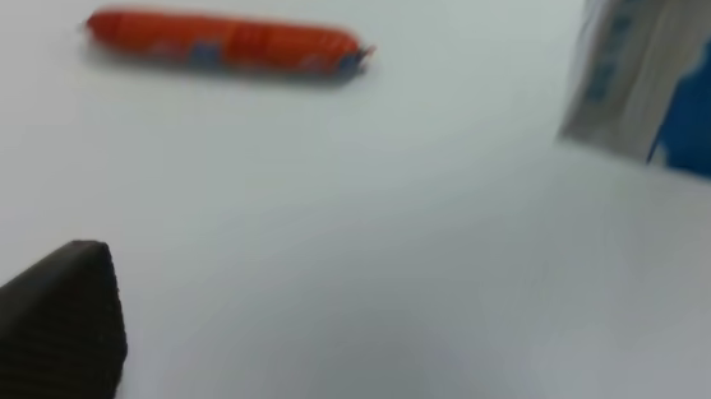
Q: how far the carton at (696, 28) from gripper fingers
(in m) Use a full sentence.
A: From the end effector fingertips to the carton it is 0.076 metres.
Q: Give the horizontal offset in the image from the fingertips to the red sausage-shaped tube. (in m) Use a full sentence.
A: The lateral shift required before the jaws line up with the red sausage-shaped tube is 0.106 metres to the left.
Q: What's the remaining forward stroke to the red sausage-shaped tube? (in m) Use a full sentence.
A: The along-axis distance from the fingertips to the red sausage-shaped tube works out to 0.321 metres.
